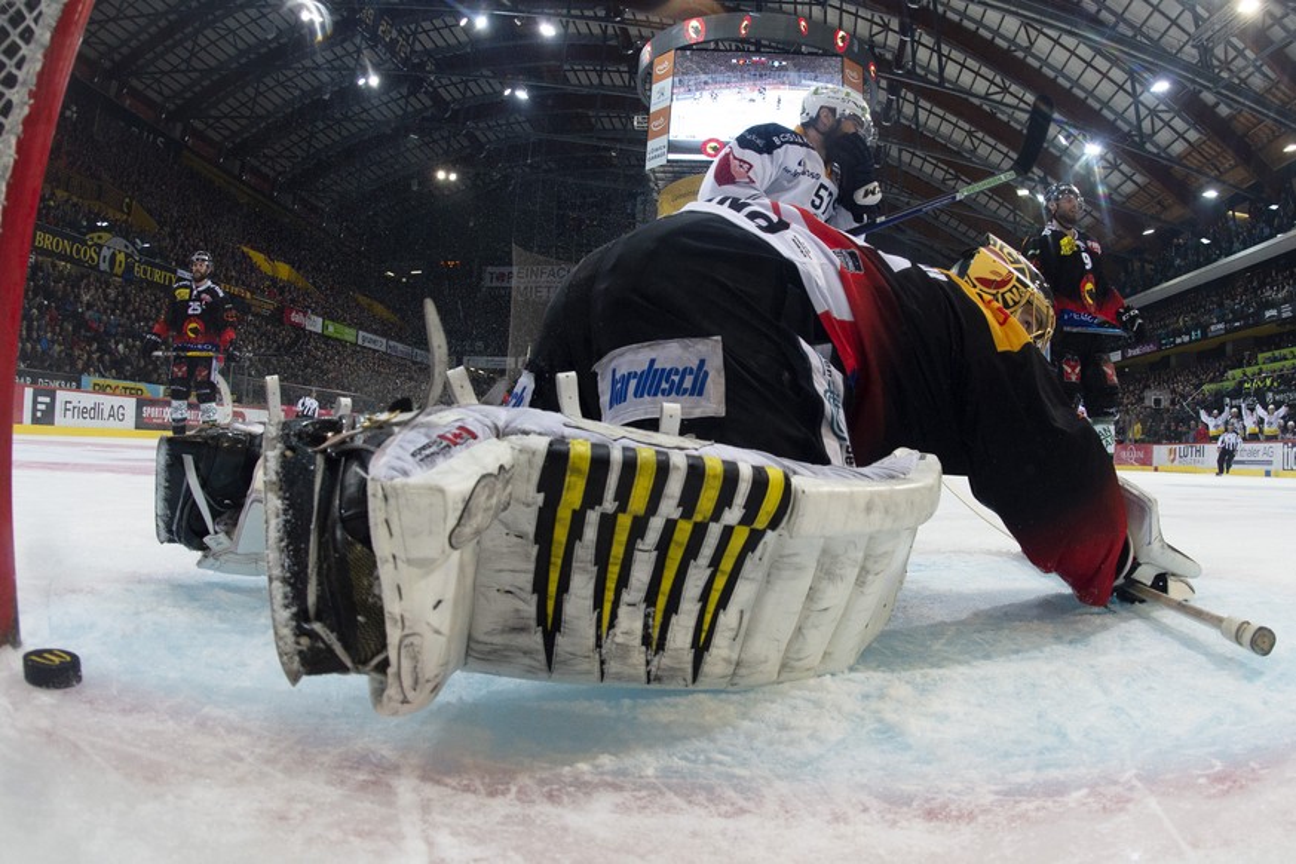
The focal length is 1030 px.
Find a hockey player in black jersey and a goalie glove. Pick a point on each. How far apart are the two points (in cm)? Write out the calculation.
Hockey player in black jersey: pixel (846, 368), depth ≈ 185.4 cm
Goalie glove: pixel (1151, 551), depth ≈ 210.7 cm
Offset in the image plane ≈ 76.1 cm
Depth offset = 210.7 - 185.4 = 25.3 cm
Straight-line distance = √(offset in the image plane² + depth offset²) = √(76.1² + 25.3²) = 80.2 cm
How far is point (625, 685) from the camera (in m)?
1.43
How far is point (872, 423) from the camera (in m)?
1.93
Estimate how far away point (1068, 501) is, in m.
1.95
